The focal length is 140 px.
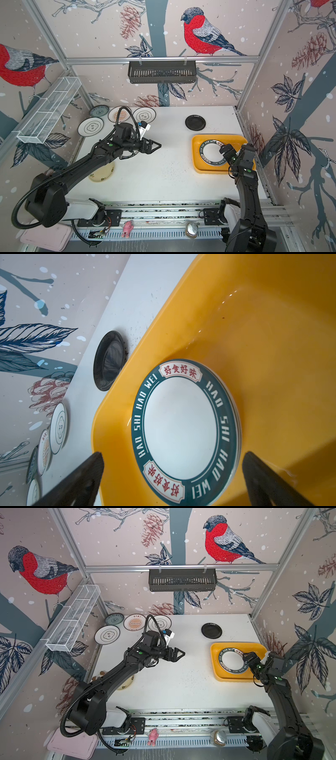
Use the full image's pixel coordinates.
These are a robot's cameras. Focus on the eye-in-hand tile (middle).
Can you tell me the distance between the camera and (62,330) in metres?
0.475

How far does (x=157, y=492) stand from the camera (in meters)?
0.199

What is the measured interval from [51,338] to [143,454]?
1.585 feet

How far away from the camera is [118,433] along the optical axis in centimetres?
28.6

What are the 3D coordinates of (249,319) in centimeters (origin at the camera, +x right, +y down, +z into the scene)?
(10.4, -7.2, 17.6)

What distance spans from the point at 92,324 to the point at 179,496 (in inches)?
20.92

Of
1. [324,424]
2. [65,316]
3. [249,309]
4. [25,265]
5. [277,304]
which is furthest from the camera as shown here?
[65,316]

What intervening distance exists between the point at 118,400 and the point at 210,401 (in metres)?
0.166

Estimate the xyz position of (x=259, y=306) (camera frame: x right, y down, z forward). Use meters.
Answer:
(0.114, -0.086, 0.169)

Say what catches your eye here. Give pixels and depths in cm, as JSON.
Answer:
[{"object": "lettered plate", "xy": [179, 428], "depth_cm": 21.0}]

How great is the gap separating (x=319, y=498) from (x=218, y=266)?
0.769 ft

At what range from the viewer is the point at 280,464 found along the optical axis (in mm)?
141

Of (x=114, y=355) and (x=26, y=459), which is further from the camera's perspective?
(x=26, y=459)

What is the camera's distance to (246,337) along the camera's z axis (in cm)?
17.6

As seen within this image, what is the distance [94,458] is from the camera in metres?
0.088

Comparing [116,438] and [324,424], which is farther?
[116,438]

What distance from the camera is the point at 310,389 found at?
0.133 metres

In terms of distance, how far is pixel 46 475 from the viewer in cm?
62.8
